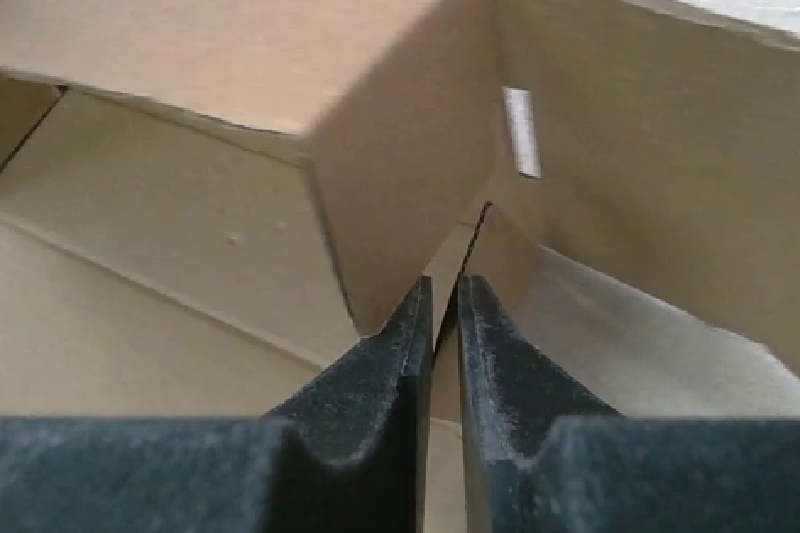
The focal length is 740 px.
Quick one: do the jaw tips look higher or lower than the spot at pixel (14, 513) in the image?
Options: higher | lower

higher

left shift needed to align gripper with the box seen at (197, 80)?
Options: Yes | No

Yes

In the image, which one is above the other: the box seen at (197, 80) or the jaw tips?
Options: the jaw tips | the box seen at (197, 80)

the box seen at (197, 80)

